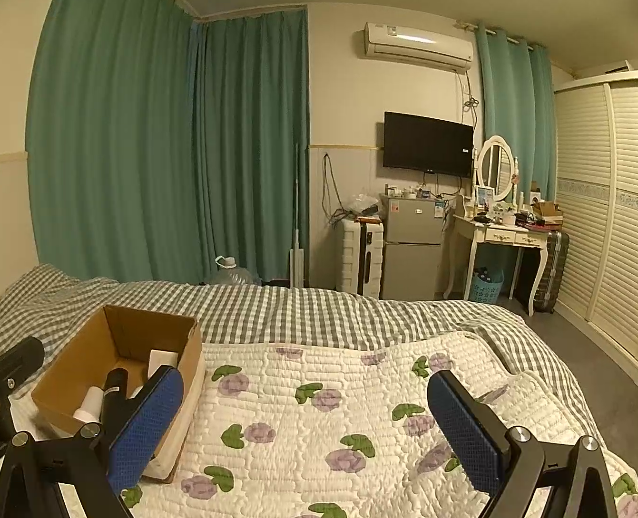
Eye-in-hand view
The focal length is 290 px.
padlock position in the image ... no padlock in view
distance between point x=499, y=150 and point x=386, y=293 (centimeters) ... 150.7
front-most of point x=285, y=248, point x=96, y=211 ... point x=96, y=211
